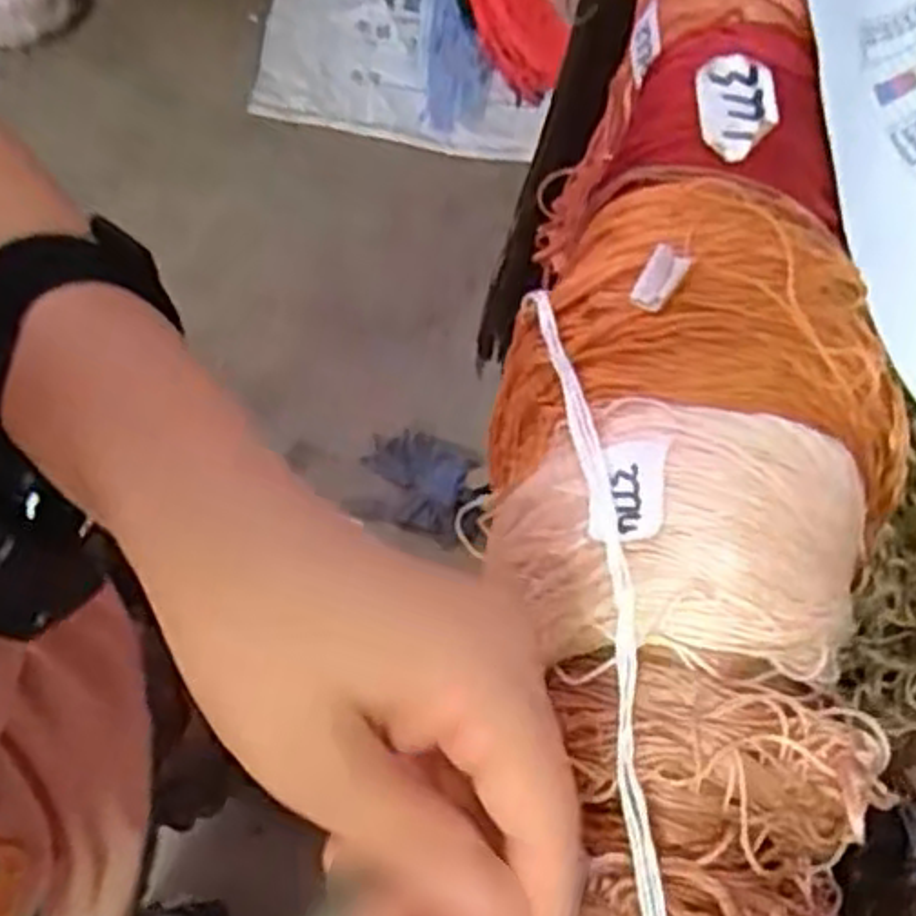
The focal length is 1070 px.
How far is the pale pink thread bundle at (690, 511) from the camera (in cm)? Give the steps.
Endpoints: (484, 549), (865, 547)
Physical span: about 10.0 cm
Span in the image = sqrt((865 - 484)^2 + (549 - 547)^2) = 381 px
Distance from the camera = focal length * physical span / span in the image = 1070 * 10.0 / 381 = 28.1 cm
